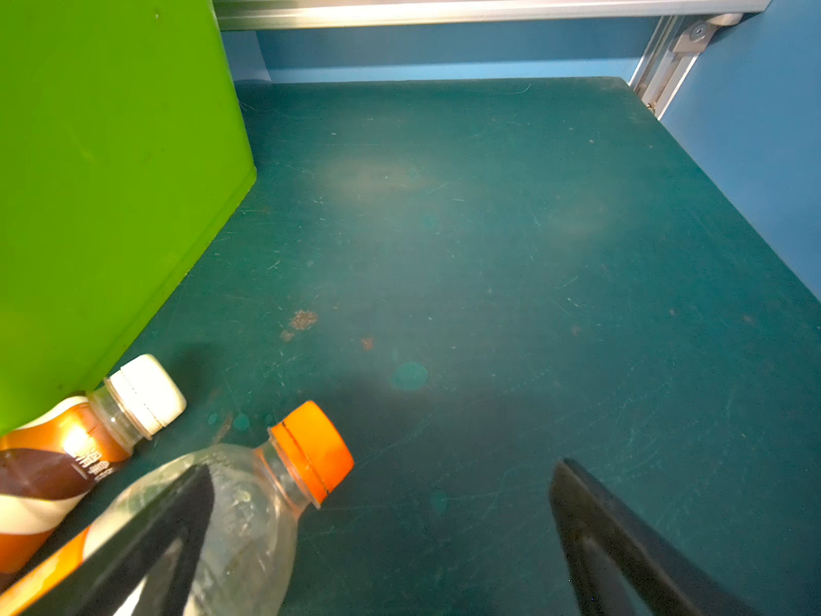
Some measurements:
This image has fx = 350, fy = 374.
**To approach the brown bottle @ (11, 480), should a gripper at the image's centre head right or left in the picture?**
Left.

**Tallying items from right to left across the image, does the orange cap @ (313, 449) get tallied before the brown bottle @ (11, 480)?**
Yes.

